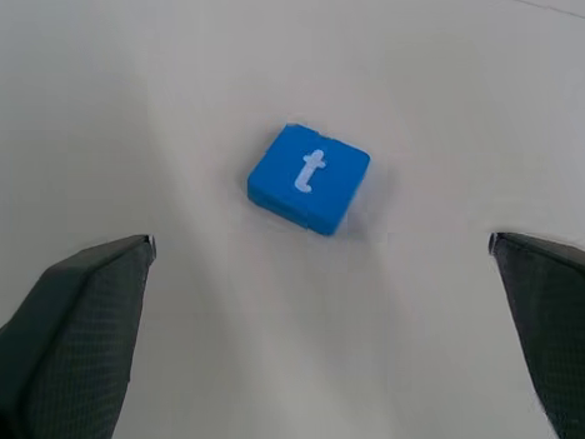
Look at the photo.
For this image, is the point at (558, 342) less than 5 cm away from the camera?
no
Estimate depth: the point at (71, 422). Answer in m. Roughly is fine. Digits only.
0.07
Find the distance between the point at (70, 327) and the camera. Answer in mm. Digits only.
67
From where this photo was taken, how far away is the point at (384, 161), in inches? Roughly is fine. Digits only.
7
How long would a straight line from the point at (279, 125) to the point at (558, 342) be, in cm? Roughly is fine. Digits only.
13
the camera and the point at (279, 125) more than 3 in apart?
yes
